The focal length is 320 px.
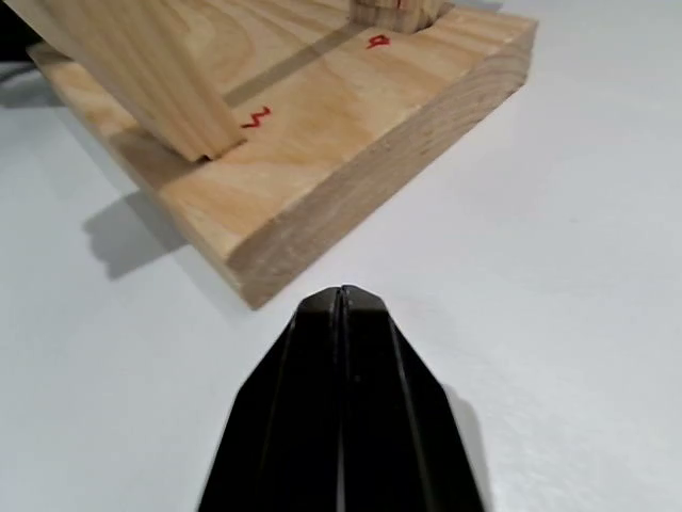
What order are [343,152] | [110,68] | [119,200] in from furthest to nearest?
[119,200], [343,152], [110,68]

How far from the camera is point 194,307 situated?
0.131 meters

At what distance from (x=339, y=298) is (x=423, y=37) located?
0.154m

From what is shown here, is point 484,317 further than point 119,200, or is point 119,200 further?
point 119,200

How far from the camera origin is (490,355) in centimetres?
10.7

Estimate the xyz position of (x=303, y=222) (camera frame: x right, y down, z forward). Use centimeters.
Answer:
(-1.4, -2.0, 12.0)

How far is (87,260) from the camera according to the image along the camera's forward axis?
0.495 feet

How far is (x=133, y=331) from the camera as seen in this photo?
5.05 inches

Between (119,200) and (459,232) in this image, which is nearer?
(459,232)

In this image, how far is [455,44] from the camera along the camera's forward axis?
15.8 centimetres

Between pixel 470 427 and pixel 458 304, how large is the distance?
4.1 centimetres

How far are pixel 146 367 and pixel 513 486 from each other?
0.409 ft

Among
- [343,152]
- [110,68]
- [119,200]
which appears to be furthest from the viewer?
[119,200]

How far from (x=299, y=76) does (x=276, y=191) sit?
7.8 centimetres

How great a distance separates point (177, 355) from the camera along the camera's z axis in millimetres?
121

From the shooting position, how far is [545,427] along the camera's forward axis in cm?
9.4

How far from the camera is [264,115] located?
0.470 feet

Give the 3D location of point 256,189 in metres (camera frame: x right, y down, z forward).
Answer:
(-0.031, -0.031, 0.118)

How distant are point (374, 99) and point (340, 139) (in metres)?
0.029

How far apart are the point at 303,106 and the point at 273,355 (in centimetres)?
11.7

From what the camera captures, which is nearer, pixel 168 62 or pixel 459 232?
pixel 168 62

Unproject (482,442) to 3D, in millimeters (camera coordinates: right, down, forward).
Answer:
(41, 49, 94)

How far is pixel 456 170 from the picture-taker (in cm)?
15.5
